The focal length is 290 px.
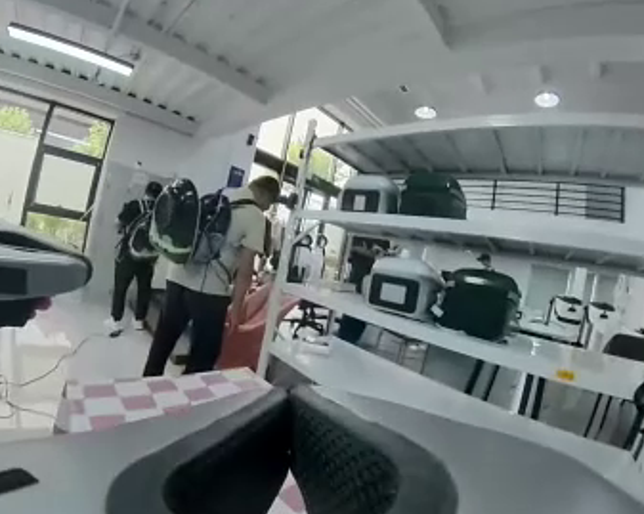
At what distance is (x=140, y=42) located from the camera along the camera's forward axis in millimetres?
1788

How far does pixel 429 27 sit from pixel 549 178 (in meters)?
1.132

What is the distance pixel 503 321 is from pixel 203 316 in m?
1.535

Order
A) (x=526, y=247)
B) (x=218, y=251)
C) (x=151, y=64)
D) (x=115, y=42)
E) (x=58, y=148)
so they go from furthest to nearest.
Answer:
(x=58, y=148) > (x=151, y=64) > (x=115, y=42) > (x=218, y=251) > (x=526, y=247)

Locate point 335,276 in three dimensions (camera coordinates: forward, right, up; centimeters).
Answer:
(163.1, 7.6, -10.8)

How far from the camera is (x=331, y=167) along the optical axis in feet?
21.964

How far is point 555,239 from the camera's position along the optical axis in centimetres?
82.5

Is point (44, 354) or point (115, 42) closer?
point (44, 354)

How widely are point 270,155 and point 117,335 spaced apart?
417.8 centimetres

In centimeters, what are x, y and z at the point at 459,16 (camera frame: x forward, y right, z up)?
(146.4, 93.7, 155.0)

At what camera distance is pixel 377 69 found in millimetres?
2054

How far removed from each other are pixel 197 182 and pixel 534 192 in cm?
655.7

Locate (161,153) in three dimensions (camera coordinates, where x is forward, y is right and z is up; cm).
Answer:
(374.5, -236.7, 152.7)

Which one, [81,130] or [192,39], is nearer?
[192,39]

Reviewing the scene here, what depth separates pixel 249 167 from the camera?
4.923 m

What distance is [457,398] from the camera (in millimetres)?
1396

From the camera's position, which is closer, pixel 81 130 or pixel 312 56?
pixel 312 56

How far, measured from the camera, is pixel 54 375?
4.914 ft

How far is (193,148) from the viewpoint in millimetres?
4103

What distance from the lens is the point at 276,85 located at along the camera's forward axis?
2761 mm

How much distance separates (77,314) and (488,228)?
373.7 centimetres

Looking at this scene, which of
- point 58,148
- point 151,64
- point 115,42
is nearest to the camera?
point 115,42

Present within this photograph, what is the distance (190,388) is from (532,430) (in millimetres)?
1477
